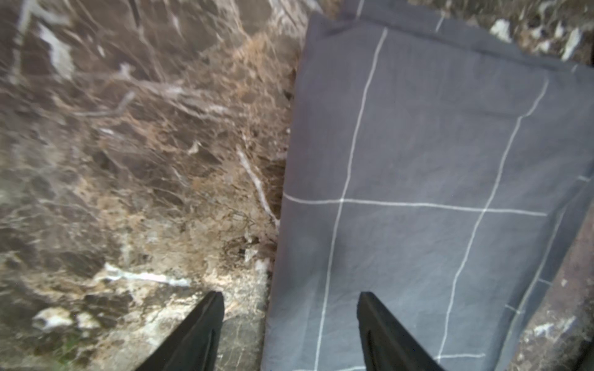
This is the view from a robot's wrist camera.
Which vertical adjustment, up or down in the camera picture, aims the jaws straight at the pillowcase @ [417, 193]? Up.
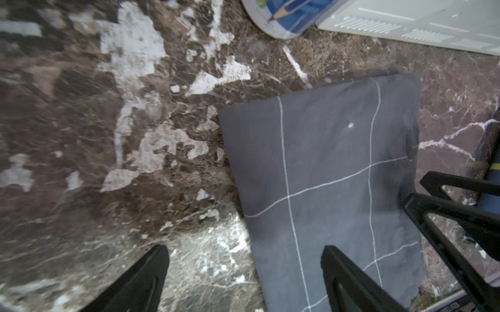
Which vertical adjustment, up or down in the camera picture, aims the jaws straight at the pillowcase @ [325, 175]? Up.
